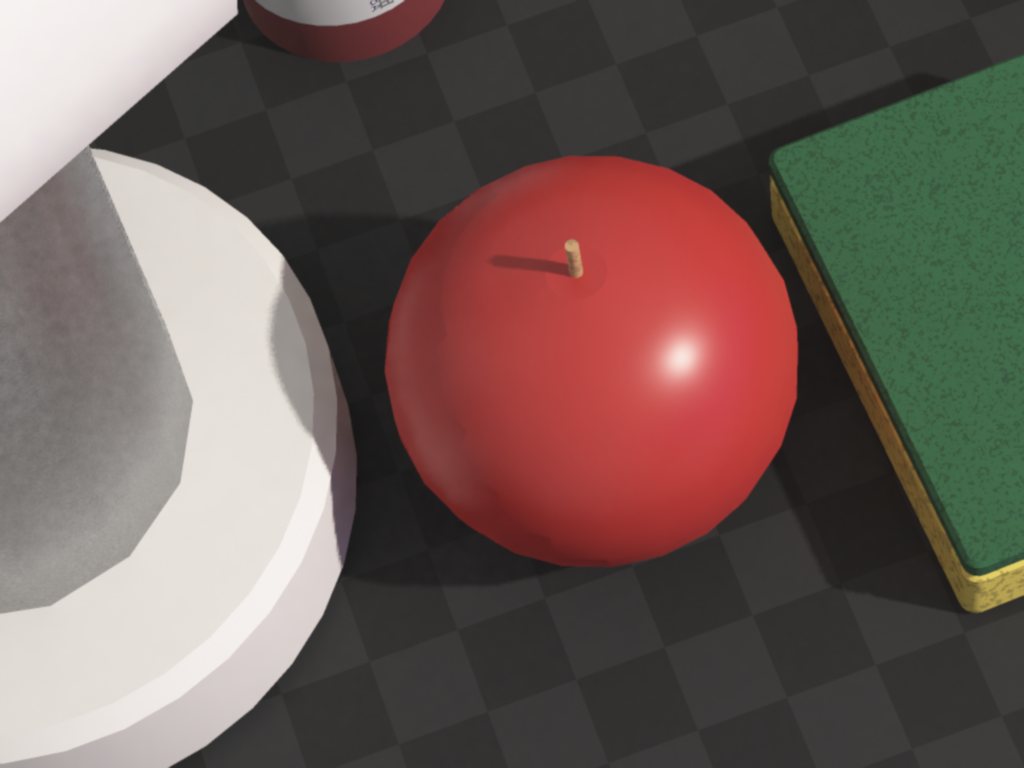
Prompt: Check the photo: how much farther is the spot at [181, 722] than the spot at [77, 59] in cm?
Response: I'd say 14.3 cm.

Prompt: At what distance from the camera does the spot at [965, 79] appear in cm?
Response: It's 66.3 cm away.

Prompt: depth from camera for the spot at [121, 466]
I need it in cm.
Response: 60.3 cm.

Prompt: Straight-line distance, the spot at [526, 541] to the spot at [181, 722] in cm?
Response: Estimated: 7.5 cm.

